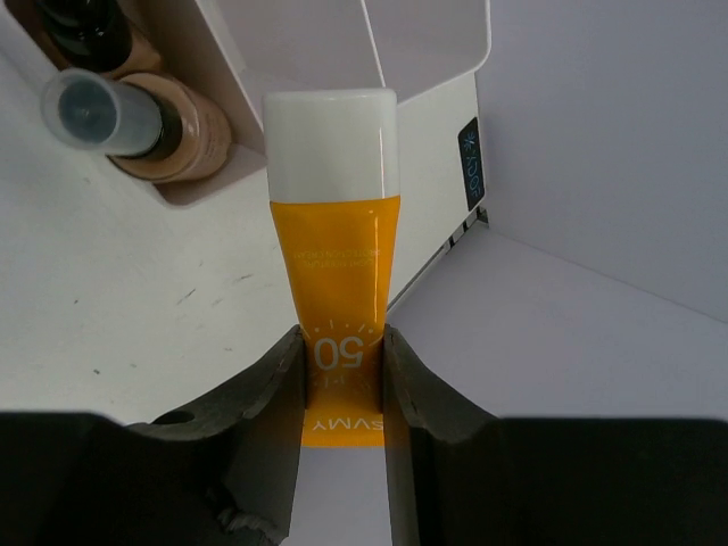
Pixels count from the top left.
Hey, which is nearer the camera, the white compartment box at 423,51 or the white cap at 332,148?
white cap
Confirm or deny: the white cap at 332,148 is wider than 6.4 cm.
No
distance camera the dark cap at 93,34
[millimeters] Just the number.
136
